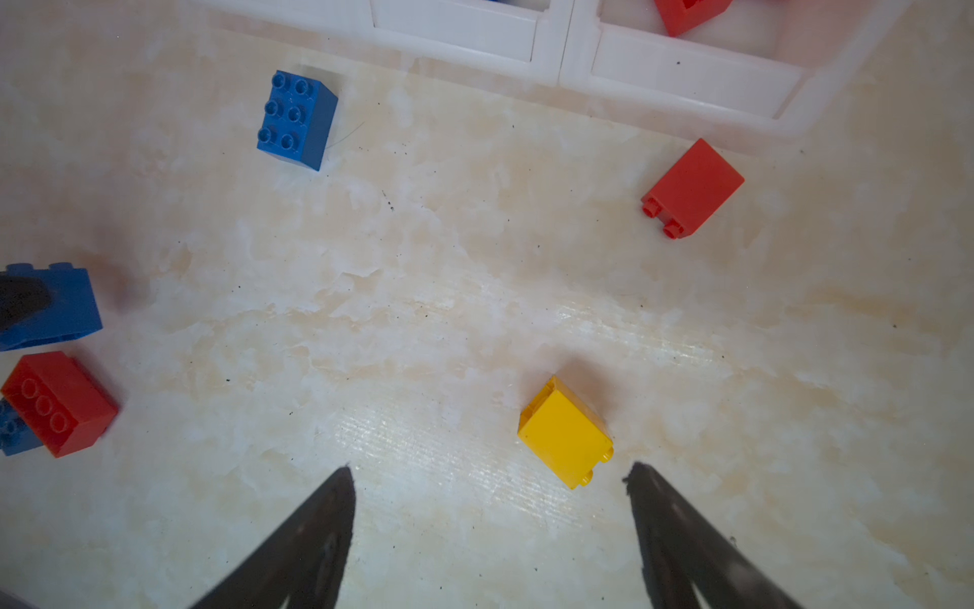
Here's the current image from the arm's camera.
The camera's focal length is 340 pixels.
Input: Taking the top-left corner as the origin, which would have the minimum y pixel coordinate, the red square lego @ [691, 188] or the yellow square lego @ [566, 432]?
Output: the red square lego
Input: Sweeping a ruler's edge bottom-to-top across the picture, which object does it meet first, the yellow square lego @ [566, 432] or the red square lego @ [691, 188]?
Output: the yellow square lego
